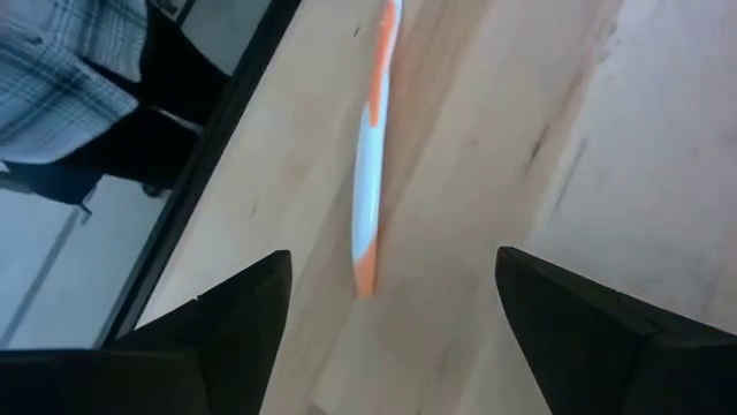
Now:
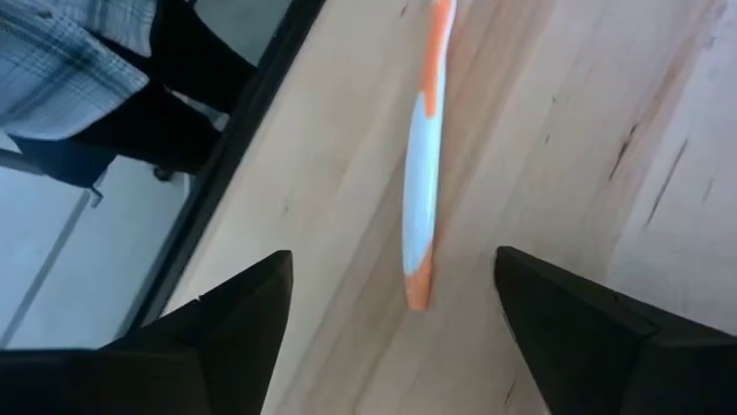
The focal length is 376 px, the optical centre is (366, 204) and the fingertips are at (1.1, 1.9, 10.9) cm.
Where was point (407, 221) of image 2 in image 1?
[355, 218]
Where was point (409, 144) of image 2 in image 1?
[357, 150]
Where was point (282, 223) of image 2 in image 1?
[250, 224]
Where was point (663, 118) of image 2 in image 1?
[568, 119]
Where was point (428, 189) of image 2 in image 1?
[372, 190]
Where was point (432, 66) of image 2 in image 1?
[377, 81]
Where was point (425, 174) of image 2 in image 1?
[369, 176]
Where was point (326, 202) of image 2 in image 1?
[289, 203]
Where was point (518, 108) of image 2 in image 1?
[451, 116]
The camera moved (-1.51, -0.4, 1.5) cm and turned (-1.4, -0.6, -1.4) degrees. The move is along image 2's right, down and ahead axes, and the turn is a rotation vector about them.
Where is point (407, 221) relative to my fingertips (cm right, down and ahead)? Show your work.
Same point in image 1: (355, 218)
Lens distortion: small
Without the rotation = (355, 218) rotated by (1.4, 0.6, 1.4) degrees = (359, 209)
Shift in x = 359 − 407 = -48 px
Pixels from centre = 359 − 366 = -7 px
Depth = (focal length × move right − pixels from centre × move ahead) ÷ shift = (376 × (-1.51) − (-7) × 1.5) ÷ (-48) = (-567.76 − (-10.5)) ÷ (-48) = -557.26 ÷ (-48) = 11.6 cm
Right of the camera = (x − centre x) × depth ÷ focal length = (407 − 366) × 11.6 ÷ 376 = 1.3 cm
Down from the camera = (y − centre y) × depth ÷ focal length = (221 − 204) × 11.6 ÷ 376 = 0.5 cm
From the fingertips = (right, down, depth) − fingertips = (1.3, 0.5, 11.6) − (1.1, 1.9, 10.9) = (0.2, -1.4, 0.7) cm
If I closed now, would that point be between the fingertips? maybe
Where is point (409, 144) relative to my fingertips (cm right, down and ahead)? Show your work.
Same point in image 1: (357, 150)
Lens distortion: small
Without the rotation = (357, 150) rotated by (1.4, 0.6, 1.4) degrees = (362, 140)
Shift in x = 362 − 409 = -47 px
Pixels from centre = 362 − 366 = -4 px
Depth = (focal length × move right − pixels from centre × move ahead) ÷ shift = (376 × (-1.51) − (-4) × 1.5) ÷ (-47) = (-567.76 − (-6)) ÷ (-47) = -561.76 ÷ (-47) = 12.0 cm
Right of the camera = (x − centre x) × depth ÷ focal length = (409 − 366) × 12.0 ÷ 376 = 1.4 cm
Down from the camera = (y − centre y) × depth ÷ focal length = (144 − 204) × 12.0 ÷ 376 = -1.9 cm
From the fingertips = (right, down, depth) − fingertips = (1.4, -1.9, 12.0) − (1.1, 1.9, 10.9) = (0.3, -3.8, 1.1) cm
If I closed now, would that point be between the fingertips? no
